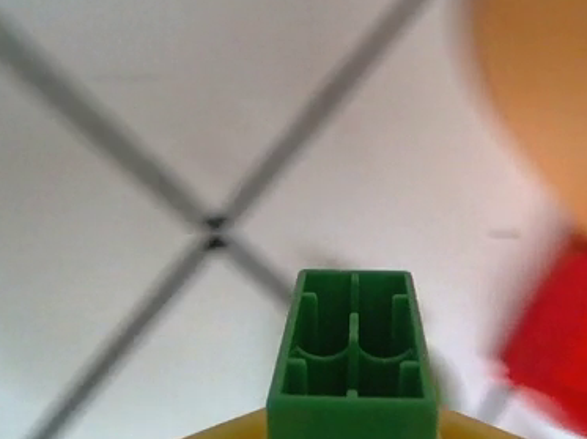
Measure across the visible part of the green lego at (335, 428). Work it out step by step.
True size ≈ 1.6 cm
Opposite edges: (268, 428), (436, 428)
Apparent size = 436 − 268 = 168 px
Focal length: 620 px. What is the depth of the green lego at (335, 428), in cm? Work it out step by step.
Depth = focal length × true size / apparent size = 620 × 1.6 / 168 = 5.9 cm
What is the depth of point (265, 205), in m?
0.15
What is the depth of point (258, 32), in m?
0.14
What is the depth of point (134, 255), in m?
0.13
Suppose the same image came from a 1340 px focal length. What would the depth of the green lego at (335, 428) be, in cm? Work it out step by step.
Depth = focal length × true size / apparent size = 1340 × 1.6 / 168 = 12.8 cm
